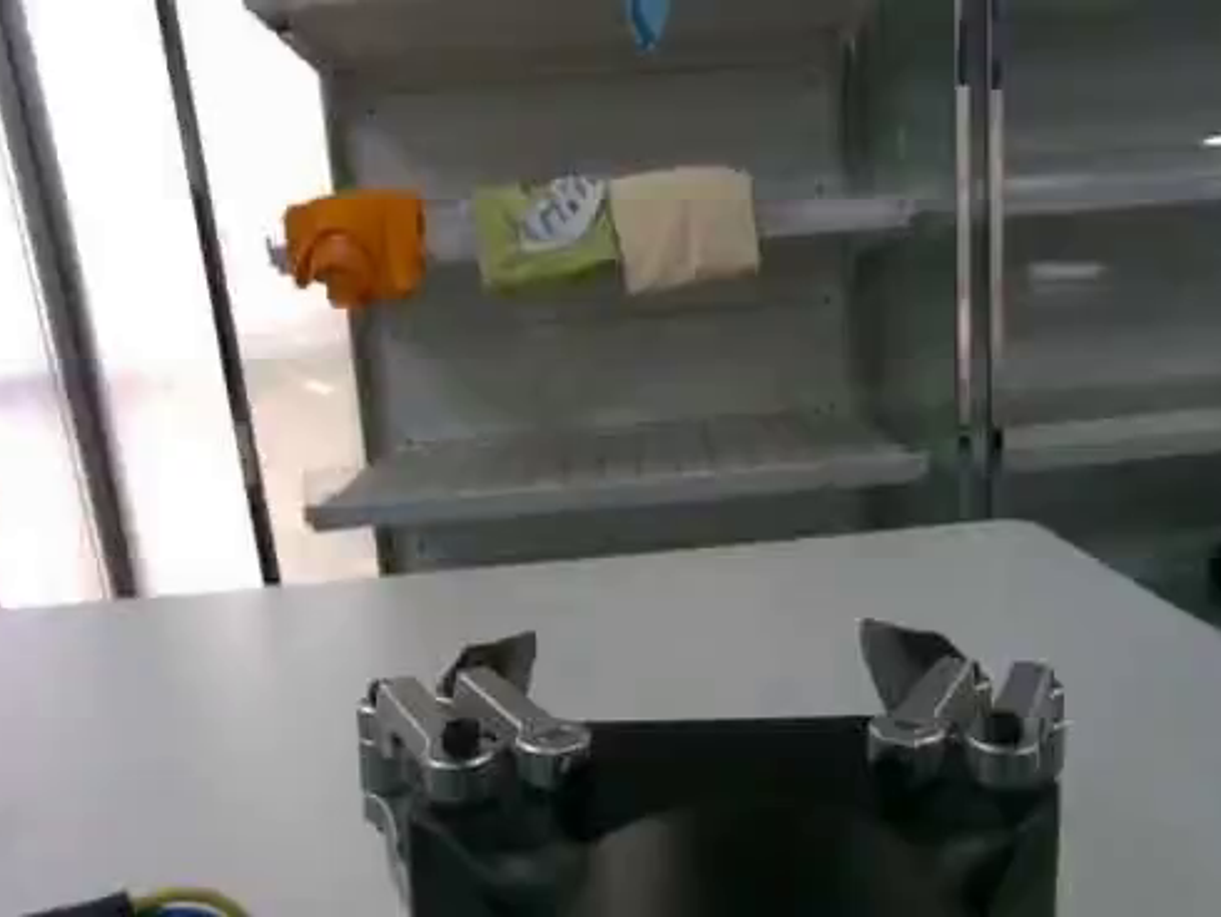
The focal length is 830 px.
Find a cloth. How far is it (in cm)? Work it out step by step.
Location: (684, 208)
Opposite edges: (619, 238), (753, 212)
Span in the image = √((753 − 619)² + (238 − 212)²) = 136 px
True span ≈ 18.7 cm
Distance = focal length × true span ÷ span in the image = 830 × 18.7 ÷ 136 = 114.1 cm
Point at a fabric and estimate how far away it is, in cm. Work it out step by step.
Location: (544, 232)
Opposite edges: (478, 242), (609, 222)
Span in the image = √((609 − 478)² + (242 − 222)²) = 133 px
True span ≈ 17.9 cm
Distance = focal length × true span ÷ span in the image = 830 × 17.9 ÷ 133 = 111.7 cm
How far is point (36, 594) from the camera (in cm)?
185.6
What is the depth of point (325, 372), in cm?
170.5
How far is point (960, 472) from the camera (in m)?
1.11
